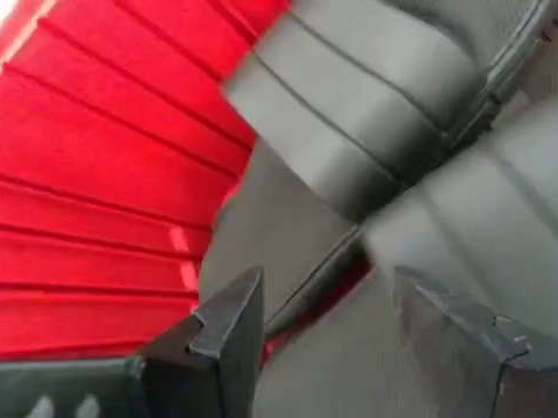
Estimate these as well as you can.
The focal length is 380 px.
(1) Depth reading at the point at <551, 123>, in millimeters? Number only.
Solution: 95
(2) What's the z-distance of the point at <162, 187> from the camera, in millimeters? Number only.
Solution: 249
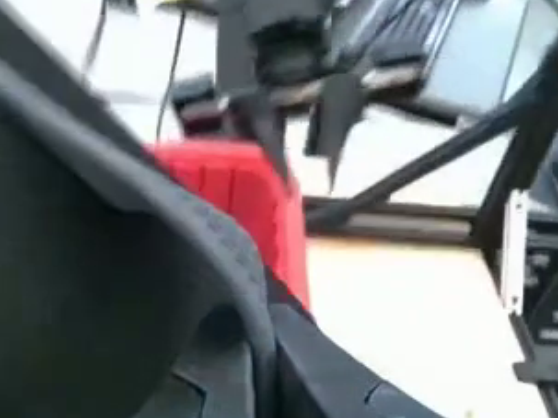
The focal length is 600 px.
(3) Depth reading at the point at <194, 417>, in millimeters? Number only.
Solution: 64
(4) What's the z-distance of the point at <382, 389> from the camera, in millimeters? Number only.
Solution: 74
